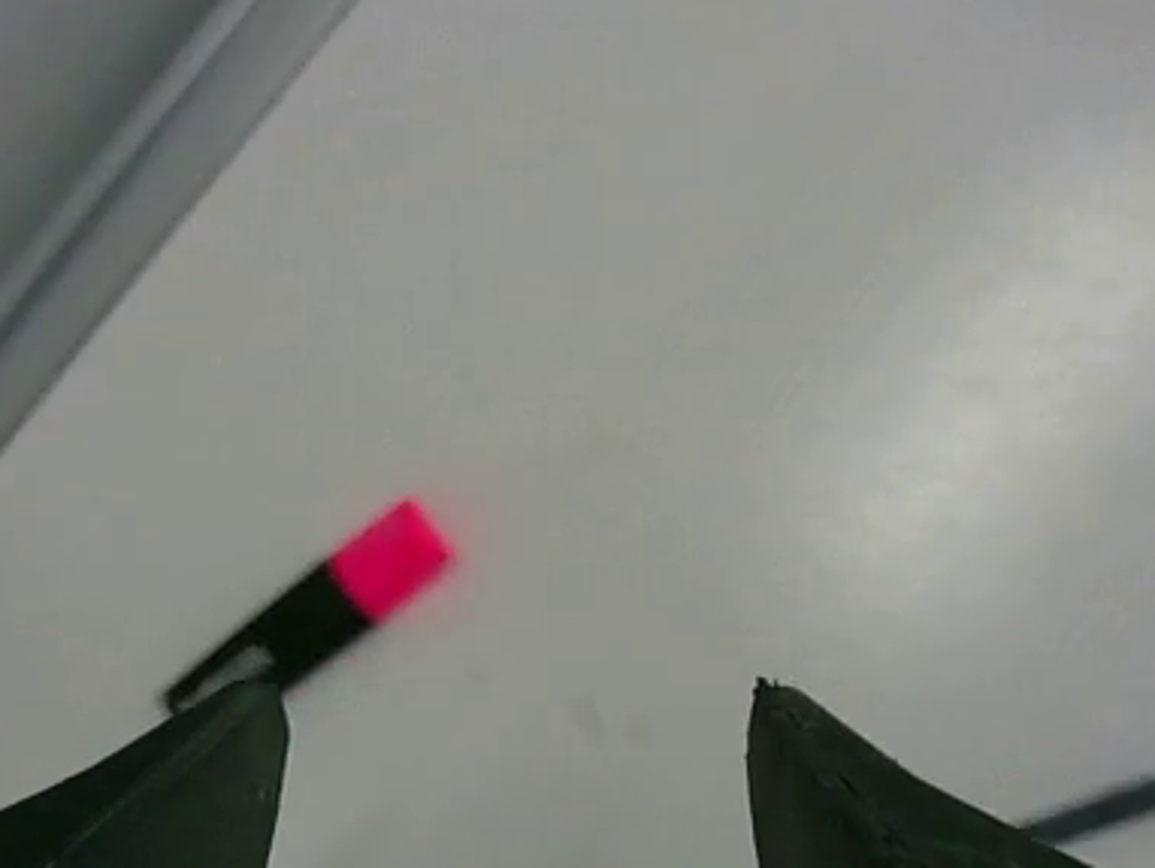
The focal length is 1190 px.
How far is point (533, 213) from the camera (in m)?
0.388
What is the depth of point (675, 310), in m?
0.378
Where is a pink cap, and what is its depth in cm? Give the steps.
Pixel: (397, 554)
Edge pixels: (346, 595), (435, 527)
Span in the image = sqrt((435 - 346)^2 + (595 - 527)^2) = 112 px
Physical span ≈ 3.5 cm
Distance from the camera = focal length * physical span / span in the image = 1190 * 3.5 / 112 = 37.2 cm
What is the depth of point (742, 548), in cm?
36.8
